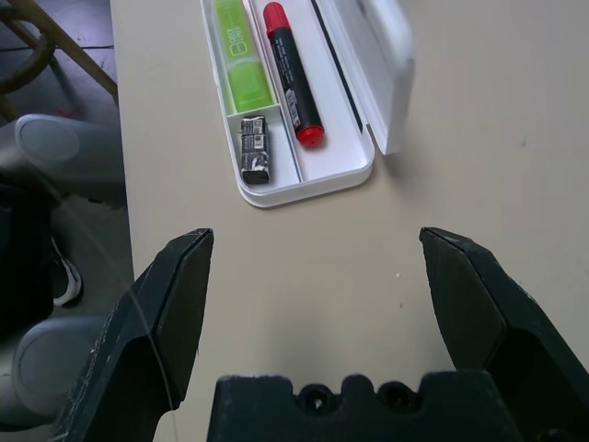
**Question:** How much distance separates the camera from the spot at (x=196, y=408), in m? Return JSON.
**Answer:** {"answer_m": 0.183}

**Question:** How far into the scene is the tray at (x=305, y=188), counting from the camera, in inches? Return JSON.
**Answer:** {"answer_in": 8.6}

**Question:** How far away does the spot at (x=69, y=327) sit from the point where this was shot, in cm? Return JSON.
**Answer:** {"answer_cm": 33.0}

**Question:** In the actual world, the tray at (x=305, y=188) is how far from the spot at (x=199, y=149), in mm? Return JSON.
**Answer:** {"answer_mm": 79}

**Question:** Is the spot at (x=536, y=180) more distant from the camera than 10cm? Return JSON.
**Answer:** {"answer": true}

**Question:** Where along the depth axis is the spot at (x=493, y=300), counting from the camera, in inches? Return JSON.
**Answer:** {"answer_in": 3.2}

